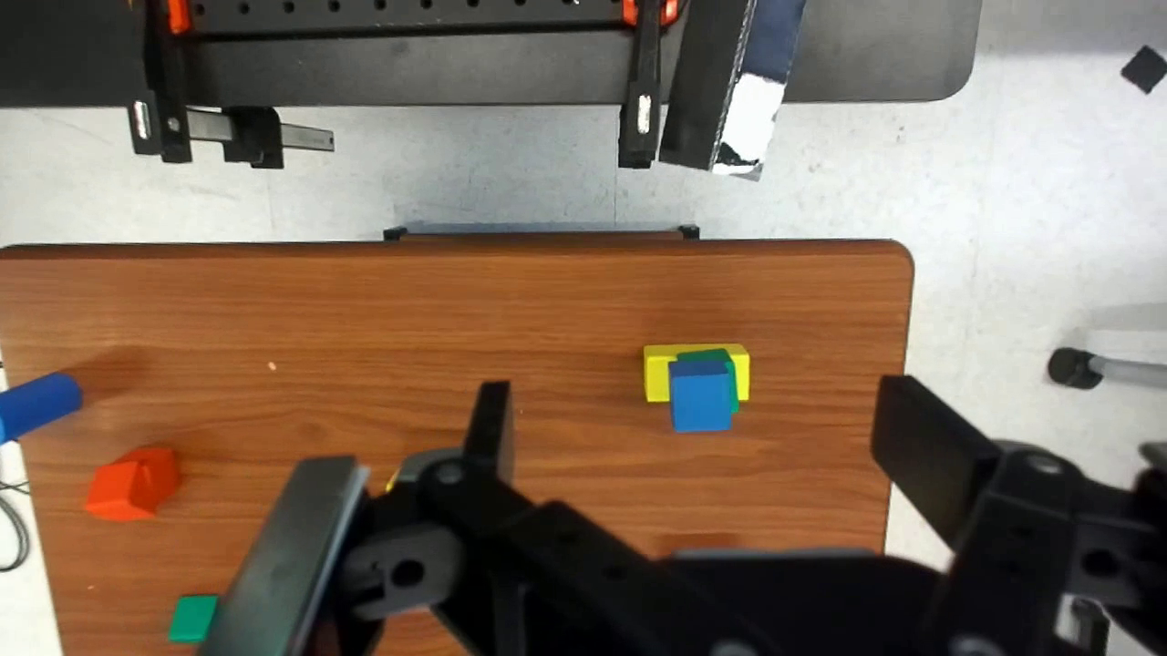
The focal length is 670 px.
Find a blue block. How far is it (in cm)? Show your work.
Location: (698, 376)
Edges: (700, 361), (703, 431)
Span in pixels = sqrt((703 - 700)^2 + (431 - 361)^2) = 70 px
Physical span: about 3.8 cm
Distance = focal length * physical span / span in pixels = 670 * 3.8 / 70 = 36.4 cm
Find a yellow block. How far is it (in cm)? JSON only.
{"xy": [658, 352], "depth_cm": 40.9}
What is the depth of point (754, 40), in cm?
36.3
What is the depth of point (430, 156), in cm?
113.5
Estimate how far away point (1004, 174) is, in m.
1.118
